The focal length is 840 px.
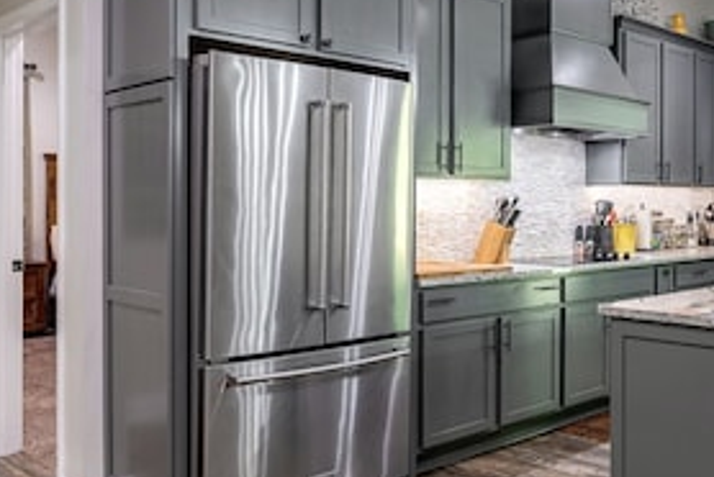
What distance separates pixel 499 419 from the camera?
14.3 feet

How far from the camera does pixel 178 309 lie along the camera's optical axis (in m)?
3.28

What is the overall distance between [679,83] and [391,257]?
335 cm

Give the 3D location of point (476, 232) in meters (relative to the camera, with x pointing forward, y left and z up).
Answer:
(5.01, -0.73, 0.04)

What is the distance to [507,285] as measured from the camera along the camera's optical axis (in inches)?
171

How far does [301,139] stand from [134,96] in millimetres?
660

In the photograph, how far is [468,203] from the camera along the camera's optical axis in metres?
4.97

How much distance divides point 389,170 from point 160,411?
130 cm

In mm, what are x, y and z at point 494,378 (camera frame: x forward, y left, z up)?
(4313, -719, -721)

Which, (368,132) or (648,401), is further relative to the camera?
(368,132)

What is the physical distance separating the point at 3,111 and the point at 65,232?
4.33 ft

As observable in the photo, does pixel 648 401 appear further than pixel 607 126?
No

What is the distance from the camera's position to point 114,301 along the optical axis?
12.1 feet

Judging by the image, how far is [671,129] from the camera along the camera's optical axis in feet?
19.2

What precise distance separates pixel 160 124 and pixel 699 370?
84.2 inches

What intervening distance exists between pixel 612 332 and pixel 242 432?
4.72ft

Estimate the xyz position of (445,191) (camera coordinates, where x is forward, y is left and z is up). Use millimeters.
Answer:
(4856, -526, 278)

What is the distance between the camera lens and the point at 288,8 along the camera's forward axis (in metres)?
3.47

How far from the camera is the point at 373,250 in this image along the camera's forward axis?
366 cm

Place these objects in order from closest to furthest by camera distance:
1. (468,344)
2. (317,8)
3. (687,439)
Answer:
1. (687,439)
2. (317,8)
3. (468,344)

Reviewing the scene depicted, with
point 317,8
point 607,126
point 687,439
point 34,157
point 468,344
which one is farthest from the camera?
point 34,157

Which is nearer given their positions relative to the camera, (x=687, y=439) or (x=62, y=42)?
(x=687, y=439)

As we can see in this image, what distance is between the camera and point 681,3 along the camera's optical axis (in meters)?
6.49
